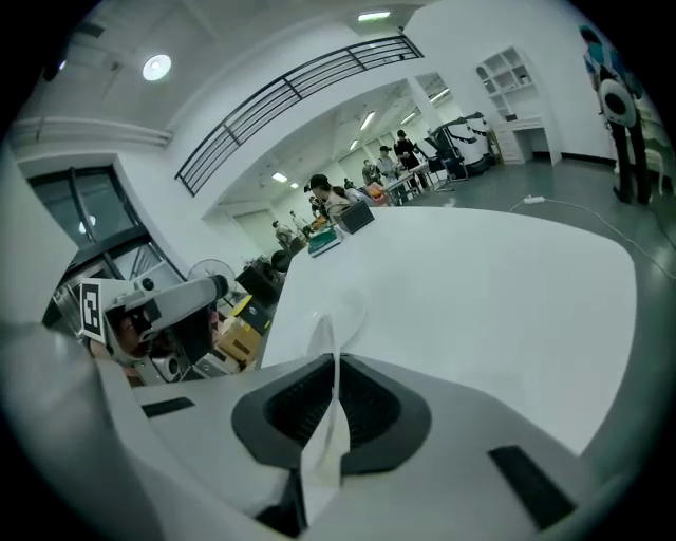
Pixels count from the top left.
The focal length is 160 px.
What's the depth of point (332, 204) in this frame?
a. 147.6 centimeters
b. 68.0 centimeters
a
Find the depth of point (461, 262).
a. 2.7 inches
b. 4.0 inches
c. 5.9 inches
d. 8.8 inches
d
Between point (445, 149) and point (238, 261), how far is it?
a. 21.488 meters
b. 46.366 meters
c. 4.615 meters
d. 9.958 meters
c
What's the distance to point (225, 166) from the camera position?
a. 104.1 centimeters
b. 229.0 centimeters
b
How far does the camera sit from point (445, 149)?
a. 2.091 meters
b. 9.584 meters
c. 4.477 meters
a
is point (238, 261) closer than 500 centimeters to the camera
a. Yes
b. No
a
